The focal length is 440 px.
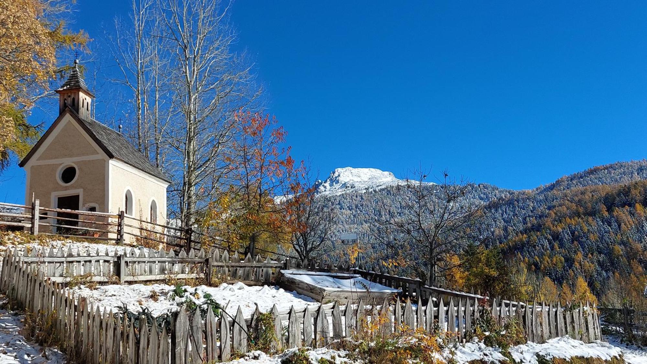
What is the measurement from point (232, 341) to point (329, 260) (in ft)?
161

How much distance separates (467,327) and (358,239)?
39.0 feet

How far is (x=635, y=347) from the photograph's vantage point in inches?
817

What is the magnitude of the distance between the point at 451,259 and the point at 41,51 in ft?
70.1

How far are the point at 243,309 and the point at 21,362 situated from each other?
4524 millimetres

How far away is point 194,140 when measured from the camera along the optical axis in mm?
29297

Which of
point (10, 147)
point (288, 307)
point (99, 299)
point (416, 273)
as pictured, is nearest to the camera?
point (288, 307)

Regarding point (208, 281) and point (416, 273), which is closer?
point (208, 281)

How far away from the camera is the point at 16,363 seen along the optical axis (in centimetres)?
664

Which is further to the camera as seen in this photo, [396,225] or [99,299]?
[396,225]

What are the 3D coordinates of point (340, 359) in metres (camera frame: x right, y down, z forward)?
(0.26, 2.69, 6.66)

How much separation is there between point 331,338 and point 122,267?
772cm

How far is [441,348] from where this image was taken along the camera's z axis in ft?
25.5

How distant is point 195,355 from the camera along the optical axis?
6016 mm

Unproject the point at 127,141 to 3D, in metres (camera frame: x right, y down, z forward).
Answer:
(-12.91, -2.67, 29.09)

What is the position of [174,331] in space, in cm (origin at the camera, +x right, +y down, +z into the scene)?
(-198, 199, 586)

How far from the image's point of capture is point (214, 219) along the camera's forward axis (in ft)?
72.6

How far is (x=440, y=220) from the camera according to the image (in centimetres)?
1916

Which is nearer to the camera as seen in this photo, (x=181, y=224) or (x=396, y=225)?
(x=396, y=225)

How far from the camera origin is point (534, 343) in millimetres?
9281

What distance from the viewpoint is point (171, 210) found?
33.4 m

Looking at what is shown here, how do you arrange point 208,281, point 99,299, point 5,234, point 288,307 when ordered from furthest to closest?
point 5,234 → point 208,281 → point 99,299 → point 288,307

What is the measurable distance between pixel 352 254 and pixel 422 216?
285 inches
